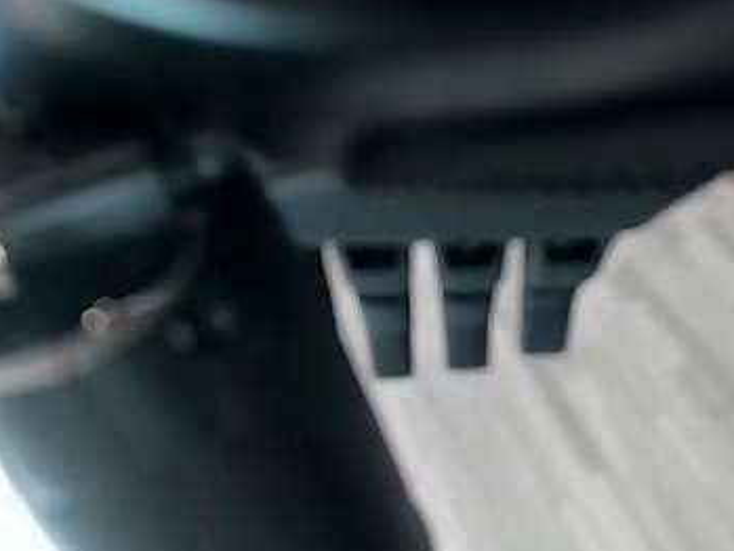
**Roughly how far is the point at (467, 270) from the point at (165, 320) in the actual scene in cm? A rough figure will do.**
9 cm

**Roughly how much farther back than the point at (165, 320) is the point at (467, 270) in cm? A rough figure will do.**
8 cm

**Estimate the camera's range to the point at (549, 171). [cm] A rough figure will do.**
8 cm

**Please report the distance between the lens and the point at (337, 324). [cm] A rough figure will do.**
9 cm

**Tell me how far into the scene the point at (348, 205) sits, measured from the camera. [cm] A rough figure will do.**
9 cm

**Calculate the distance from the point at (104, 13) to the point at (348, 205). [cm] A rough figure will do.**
3 cm

